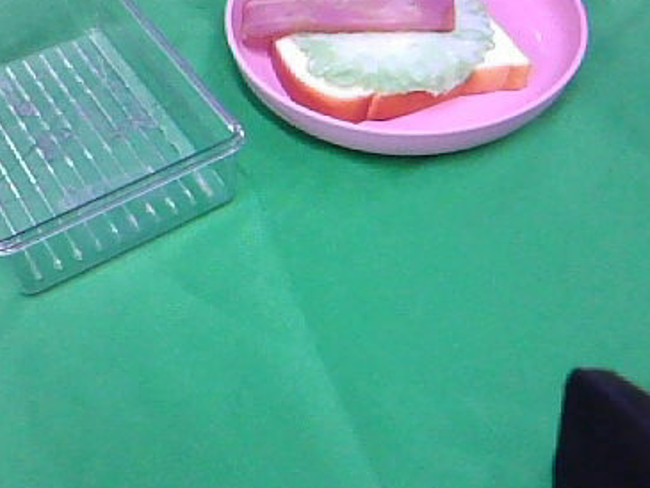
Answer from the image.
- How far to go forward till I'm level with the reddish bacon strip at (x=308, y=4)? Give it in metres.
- 0.433 meters
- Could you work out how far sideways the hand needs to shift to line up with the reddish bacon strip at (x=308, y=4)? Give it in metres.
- right 0.034 meters
